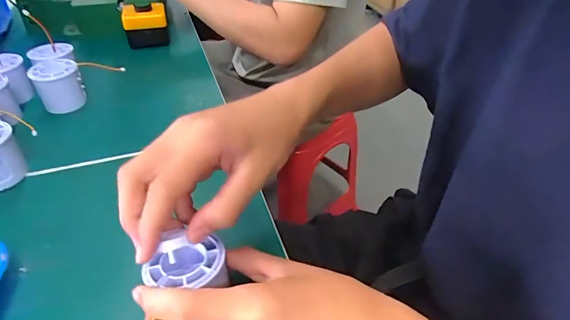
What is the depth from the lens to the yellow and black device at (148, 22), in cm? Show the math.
Edge pixels: (121, 24), (167, 24)
True span parallel to the image plane: about 8.1 cm
Span in pixels = 167 - 121 = 46 px
Focal length: about 370 px
Depth = focal length * true span / span in pixels = 370 * 8.1 / 46 = 65.2 cm
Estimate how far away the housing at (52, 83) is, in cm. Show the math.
Edge pixels: (49, 60), (65, 114)
True span parallel to the image plane: about 7.4 cm
Span in pixels = sqrt((65 - 49)^2 + (114 - 60)^2) = 56 px
Depth = focal length * true span / span in pixels = 370 * 7.4 / 56 = 48.9 cm
